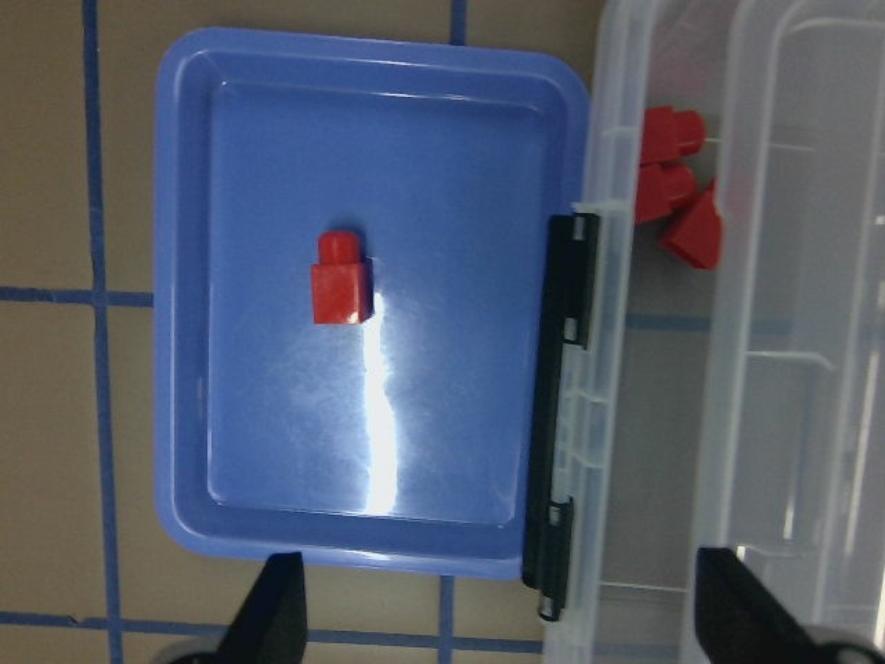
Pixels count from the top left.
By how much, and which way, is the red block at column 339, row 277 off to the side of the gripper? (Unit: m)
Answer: 0.081 m to the left
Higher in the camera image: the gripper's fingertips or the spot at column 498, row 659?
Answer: the gripper's fingertips
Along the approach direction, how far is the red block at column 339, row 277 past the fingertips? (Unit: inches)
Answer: about 9.7 in
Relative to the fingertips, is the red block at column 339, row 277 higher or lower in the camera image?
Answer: higher
